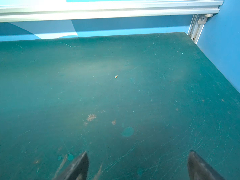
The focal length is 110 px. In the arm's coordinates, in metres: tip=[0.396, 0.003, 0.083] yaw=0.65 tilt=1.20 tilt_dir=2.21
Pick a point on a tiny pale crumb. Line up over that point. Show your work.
Tiny pale crumb: at (116, 76)
Where the gripper would land: (134, 176)
Offset right in the picture ≈ -0.042 m
Offset up in the picture ≈ 0.179 m
Picture right, in the arm's axes = (cos(yaw), sin(yaw)) = (cos(0.65), sin(0.65)) = (0.796, 0.605)
Picture up, in the arm's axes = (-sin(yaw), cos(yaw)) = (-0.605, 0.796)
Move = offset right × picture right + offset up × picture up = -0.042 × (0.796, 0.605) + 0.179 × (-0.605, 0.796) = (-0.142, 0.117) m
New position = tip + move = (0.396, 0.003) + (-0.142, 0.117) = (0.254, 0.120) m
Distance to move = √((-0.142)² + 0.117²) = 0.184 m
Lined up before moving (within 0.02 m)? 0.184 ≥ 0.02, so no
